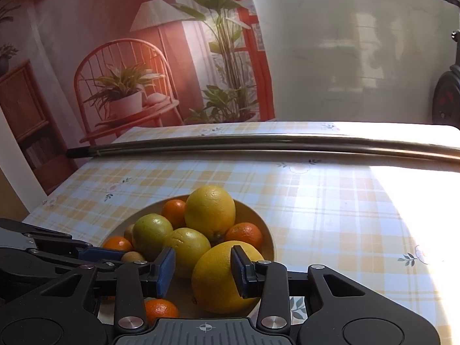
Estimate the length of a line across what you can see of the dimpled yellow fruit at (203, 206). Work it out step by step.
True size ≈ 5.6 cm
Edge pixels: (188, 196), (232, 225)
Apparent size = √((232 − 188)² + (225 − 196)²) = 53 px
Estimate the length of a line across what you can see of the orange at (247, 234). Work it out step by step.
True size ≈ 3.4 cm
Edge pixels: (228, 229), (262, 239)
Apparent size = √((262 − 228)² + (239 − 229)²) = 35 px
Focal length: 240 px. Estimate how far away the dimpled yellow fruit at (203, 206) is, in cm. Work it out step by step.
Distance = focal length × true size / apparent size = 240 × 5.6 / 53 = 25.4 cm
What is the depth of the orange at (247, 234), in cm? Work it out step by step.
Distance = focal length × true size / apparent size = 240 × 3.4 / 35 = 23.3 cm
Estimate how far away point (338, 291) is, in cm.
7.3
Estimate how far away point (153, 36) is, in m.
0.83
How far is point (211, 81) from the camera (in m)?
1.02
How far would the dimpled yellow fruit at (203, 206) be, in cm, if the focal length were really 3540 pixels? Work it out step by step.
Distance = focal length × true size / apparent size = 3540 × 5.6 / 53 = 374.0 cm
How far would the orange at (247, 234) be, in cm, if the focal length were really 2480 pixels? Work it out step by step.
Distance = focal length × true size / apparent size = 2480 × 3.4 / 35 = 240.9 cm
